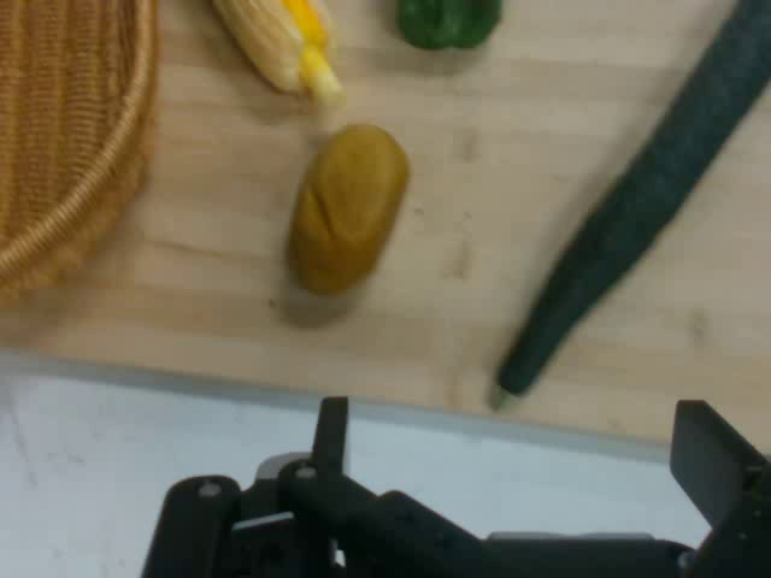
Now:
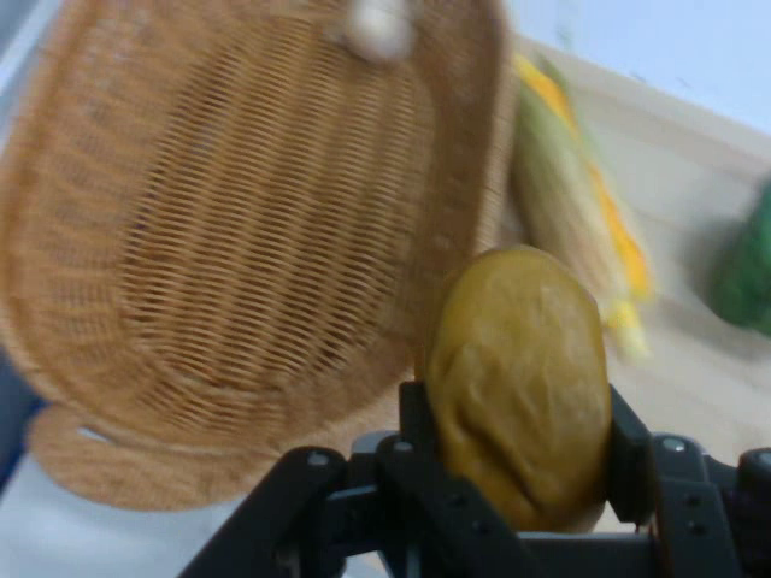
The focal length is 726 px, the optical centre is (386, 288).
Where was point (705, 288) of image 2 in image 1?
[398, 26]
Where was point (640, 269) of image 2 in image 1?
[308, 12]
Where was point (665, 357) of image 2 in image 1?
[376, 97]
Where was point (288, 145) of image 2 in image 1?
out of view
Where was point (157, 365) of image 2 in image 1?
out of view
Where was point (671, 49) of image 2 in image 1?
out of view
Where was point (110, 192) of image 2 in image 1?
out of view
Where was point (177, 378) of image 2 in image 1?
out of view
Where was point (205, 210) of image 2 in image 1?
out of view
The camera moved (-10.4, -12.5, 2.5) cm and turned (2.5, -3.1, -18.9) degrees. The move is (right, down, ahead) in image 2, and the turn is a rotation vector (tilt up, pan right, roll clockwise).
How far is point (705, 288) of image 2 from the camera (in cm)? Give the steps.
Match in image 1: (398, 26)
Lens distortion: small
Without the rotation = (398, 26) rotated by (-2.5, 3.1, 18.9) degrees = (515, 84)
Shift in y = 84 - 288 = -204 px
Pixels from centre = 84 - 288 = -204 px
Depth = (focal length · move down - pixels from centre · move ahead) / shift = (726 · (-12.5) - (-204) · 2.5) / (-204) = (-9075 - (-510)) / (-204) = -8565 / (-204) = 42.0 cm
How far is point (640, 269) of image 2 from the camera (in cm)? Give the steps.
Match in image 1: (308, 12)
Lens distortion: small
Without the rotation = (308, 12) rotated by (-2.5, 3.1, 18.9) degrees = (435, 44)
Shift in y = 44 - 269 = -225 px
Pixels from centre = 44 - 288 = -244 px
Depth = (focal length · move down - pixels from centre · move ahead) / shift = (726 · (-12.5) - (-244) · 2.5) / (-225) = (-9075 - (-610)) / (-225) = -8465 / (-225) = 37.6 cm
